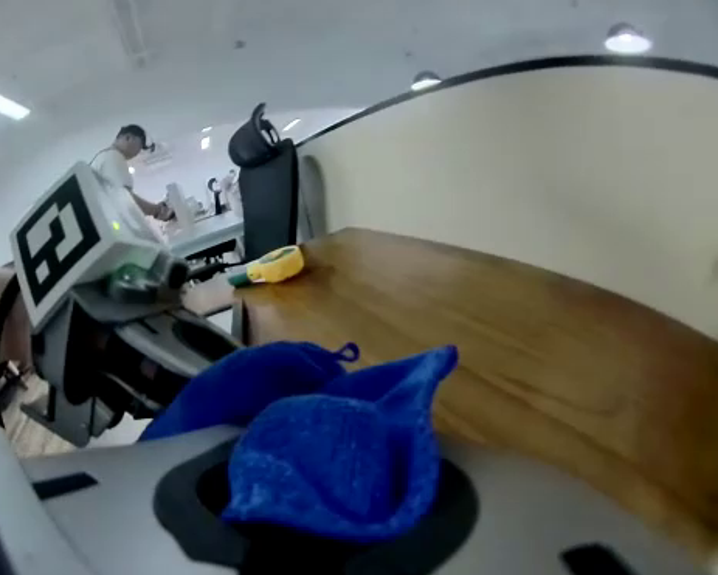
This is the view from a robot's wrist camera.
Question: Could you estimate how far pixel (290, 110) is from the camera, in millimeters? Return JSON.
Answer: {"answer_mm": 3210}

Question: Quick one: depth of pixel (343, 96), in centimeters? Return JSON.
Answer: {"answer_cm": 343.3}

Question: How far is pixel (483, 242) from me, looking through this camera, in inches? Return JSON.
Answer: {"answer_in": 14.1}

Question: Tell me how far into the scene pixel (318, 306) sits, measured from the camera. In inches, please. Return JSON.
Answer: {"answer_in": 11.6}

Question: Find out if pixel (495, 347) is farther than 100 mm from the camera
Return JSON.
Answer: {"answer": true}

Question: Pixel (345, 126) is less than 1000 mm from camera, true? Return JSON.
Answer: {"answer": true}

